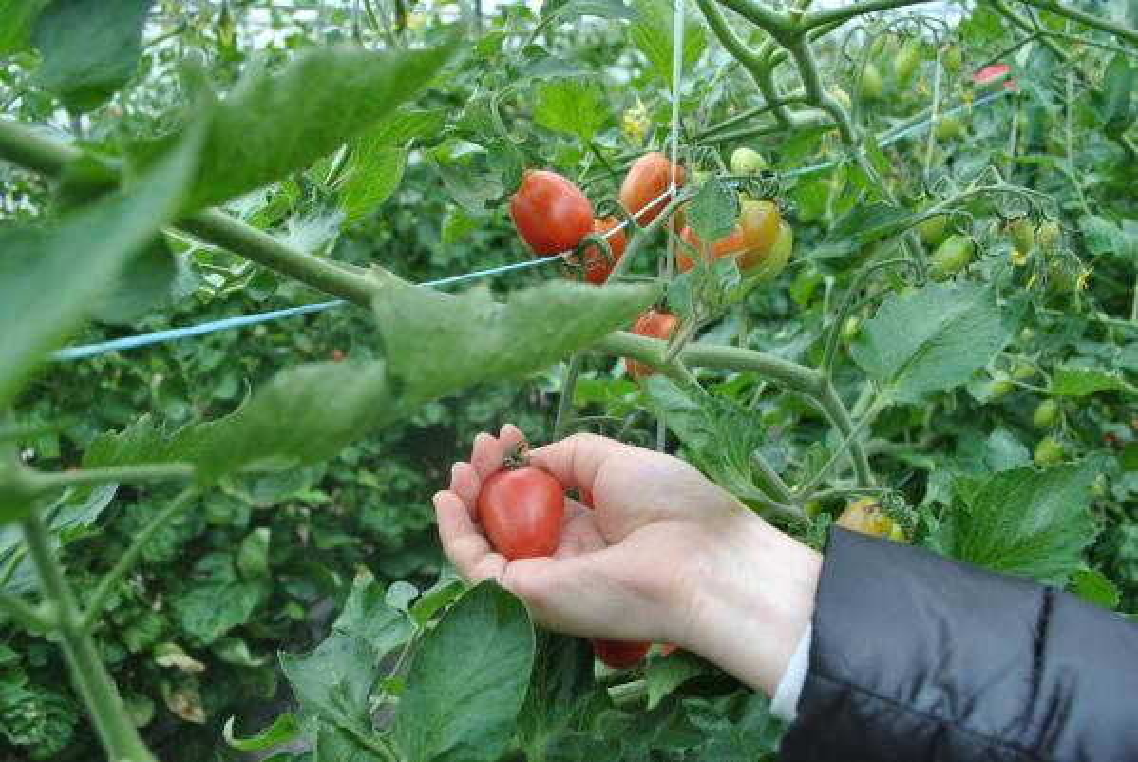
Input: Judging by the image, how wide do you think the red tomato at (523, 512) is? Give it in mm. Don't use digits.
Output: thirty-seven millimetres
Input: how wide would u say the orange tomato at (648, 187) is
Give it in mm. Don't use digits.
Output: thirty-six millimetres
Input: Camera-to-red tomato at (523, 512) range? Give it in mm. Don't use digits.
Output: six hundred seventy-seven millimetres
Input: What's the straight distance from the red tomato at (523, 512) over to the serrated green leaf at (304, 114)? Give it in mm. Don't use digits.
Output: two hundred fifty millimetres
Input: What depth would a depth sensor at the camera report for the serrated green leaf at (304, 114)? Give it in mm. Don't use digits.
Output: four hundred seventy millimetres
